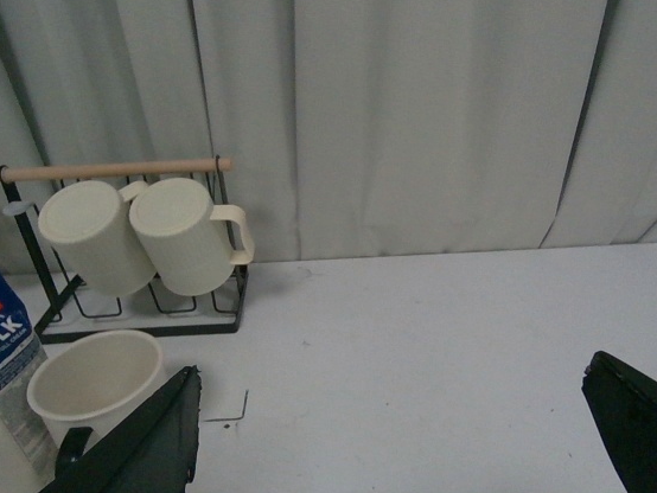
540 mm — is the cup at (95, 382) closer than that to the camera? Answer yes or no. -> Yes
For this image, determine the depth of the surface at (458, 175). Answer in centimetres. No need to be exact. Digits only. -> 57
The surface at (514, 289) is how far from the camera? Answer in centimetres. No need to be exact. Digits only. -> 57
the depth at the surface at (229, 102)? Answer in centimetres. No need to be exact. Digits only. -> 51
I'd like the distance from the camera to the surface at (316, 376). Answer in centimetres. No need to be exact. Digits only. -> 46
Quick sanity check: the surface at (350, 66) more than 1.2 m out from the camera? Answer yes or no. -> No
